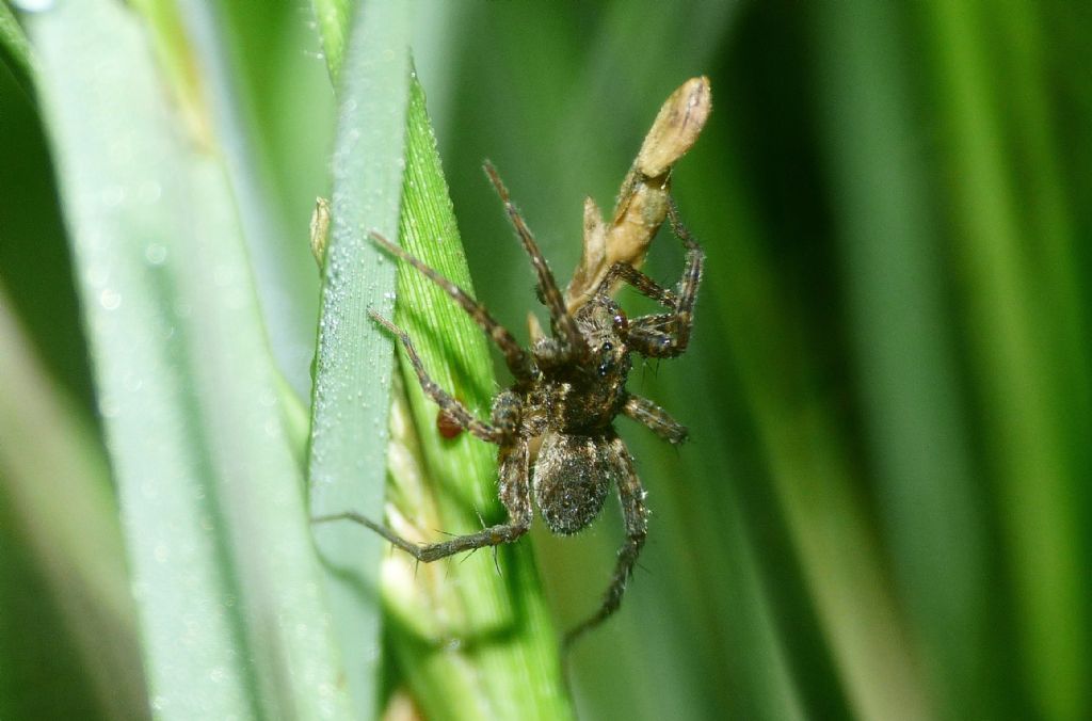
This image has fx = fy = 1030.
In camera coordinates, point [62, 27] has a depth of 1 inch.
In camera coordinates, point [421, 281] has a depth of 1 inch.
